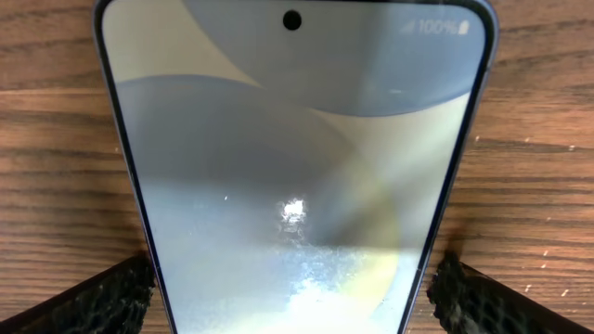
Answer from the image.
> From the fingertips, how would one move along the gripper's axes to arrive at the phone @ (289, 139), in centimeters? Number only. Use signs: + is right and down and forward.
(0, -5, -1)
